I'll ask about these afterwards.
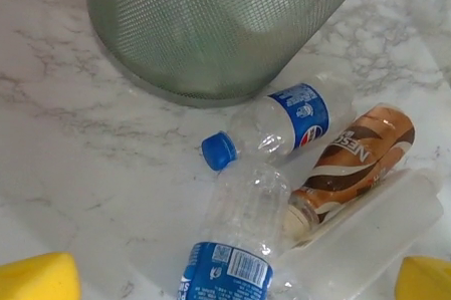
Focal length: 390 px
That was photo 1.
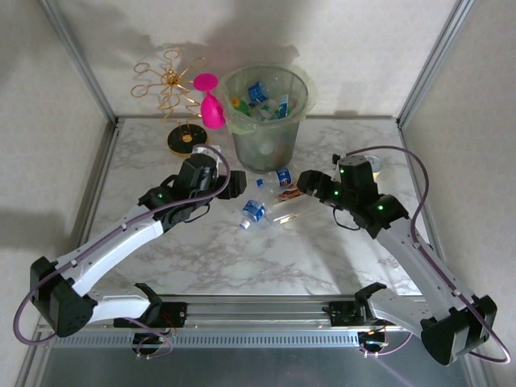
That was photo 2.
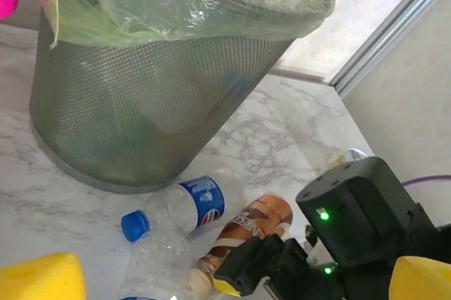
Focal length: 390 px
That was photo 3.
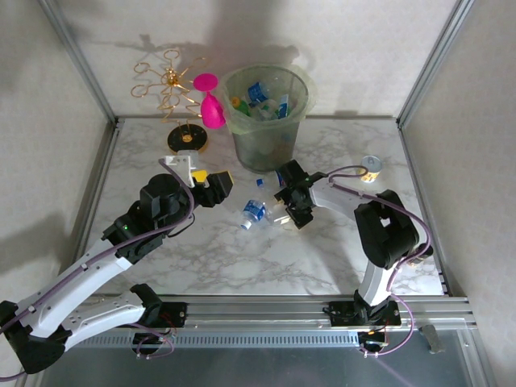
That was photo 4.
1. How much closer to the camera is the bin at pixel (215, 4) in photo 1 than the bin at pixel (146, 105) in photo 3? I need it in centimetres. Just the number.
10.0
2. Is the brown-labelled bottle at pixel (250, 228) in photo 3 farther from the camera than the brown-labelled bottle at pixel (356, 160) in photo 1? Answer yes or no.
Yes.
